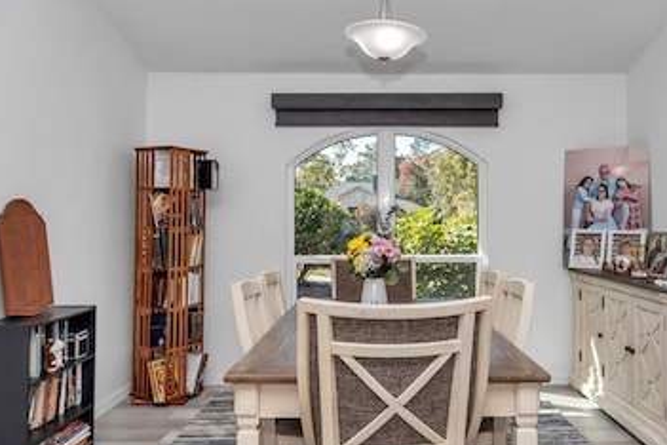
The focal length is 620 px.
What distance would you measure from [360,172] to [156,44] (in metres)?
1.86

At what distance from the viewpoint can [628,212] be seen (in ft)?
14.9

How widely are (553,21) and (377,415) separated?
3.41 m

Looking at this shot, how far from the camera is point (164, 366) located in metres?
4.51

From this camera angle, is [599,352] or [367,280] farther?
[599,352]

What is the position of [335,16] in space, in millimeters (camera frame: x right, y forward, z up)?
(24, 4175, 1406)

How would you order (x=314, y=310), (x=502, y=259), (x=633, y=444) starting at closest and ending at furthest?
1. (x=314, y=310)
2. (x=633, y=444)
3. (x=502, y=259)

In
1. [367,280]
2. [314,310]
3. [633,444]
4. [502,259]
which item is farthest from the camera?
[502,259]

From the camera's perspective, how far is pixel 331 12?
413 centimetres

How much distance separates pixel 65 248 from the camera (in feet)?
12.4

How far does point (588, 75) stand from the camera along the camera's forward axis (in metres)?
4.98

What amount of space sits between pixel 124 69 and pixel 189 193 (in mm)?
1035

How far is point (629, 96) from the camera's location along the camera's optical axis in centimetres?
489

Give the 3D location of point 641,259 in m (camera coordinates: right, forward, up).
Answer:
(2.26, 4.35, -0.27)

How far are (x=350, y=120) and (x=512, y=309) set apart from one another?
2.75 meters

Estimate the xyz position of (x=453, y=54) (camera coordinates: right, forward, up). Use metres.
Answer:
(0.93, 4.66, 1.30)

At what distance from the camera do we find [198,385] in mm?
4786

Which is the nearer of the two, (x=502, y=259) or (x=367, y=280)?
(x=367, y=280)

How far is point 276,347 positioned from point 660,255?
2898mm

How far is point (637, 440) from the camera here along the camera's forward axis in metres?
3.47

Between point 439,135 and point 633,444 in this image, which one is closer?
point 633,444

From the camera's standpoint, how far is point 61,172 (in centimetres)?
375

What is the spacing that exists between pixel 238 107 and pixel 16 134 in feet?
7.13
